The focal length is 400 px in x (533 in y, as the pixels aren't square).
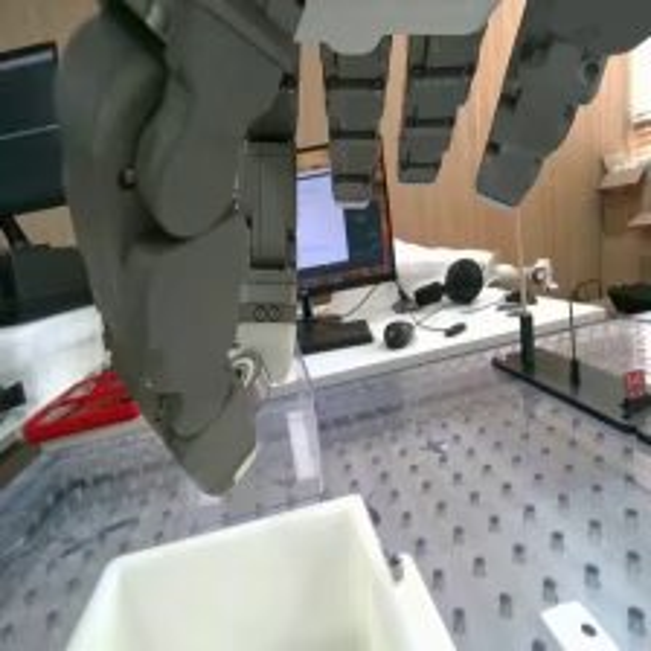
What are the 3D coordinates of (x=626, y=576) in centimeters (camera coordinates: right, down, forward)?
(15.1, 9.7, 20.2)

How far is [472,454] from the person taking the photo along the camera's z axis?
0.33m

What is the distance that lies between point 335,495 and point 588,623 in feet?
0.55

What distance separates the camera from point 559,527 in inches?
9.43

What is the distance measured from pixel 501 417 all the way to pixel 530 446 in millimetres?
54

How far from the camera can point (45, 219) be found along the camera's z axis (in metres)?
2.42

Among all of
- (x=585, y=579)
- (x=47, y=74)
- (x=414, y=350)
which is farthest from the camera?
(x=47, y=74)

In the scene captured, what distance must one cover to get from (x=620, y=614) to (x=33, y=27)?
317.3cm

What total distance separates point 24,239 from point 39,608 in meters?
1.25

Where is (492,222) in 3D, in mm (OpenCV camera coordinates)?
(1166, -549, 2841)

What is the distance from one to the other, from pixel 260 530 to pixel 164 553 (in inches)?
1.59

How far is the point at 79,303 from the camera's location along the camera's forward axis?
121.2 cm

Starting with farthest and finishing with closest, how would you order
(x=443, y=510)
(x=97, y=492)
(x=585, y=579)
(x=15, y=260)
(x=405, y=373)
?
(x=15, y=260), (x=405, y=373), (x=97, y=492), (x=443, y=510), (x=585, y=579)

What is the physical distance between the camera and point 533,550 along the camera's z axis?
22.7cm

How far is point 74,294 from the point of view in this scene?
118.6cm

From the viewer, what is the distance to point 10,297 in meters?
0.97

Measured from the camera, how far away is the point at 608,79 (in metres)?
2.96

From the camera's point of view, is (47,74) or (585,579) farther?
(47,74)

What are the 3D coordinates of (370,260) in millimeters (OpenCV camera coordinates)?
(120, -141, 1166)

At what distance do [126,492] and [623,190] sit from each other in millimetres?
3563

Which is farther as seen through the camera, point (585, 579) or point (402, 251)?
point (402, 251)

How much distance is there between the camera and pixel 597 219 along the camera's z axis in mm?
3055

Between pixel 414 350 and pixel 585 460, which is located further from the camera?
pixel 414 350
